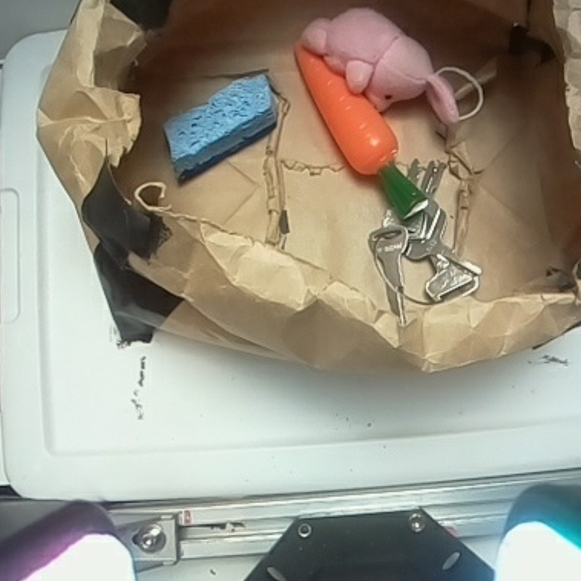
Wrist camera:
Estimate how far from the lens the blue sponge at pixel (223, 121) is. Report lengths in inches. About 11.3 in.
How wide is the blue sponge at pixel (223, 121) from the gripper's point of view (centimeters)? About 3.3 cm.
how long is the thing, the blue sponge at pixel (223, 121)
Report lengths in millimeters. About 70 mm.
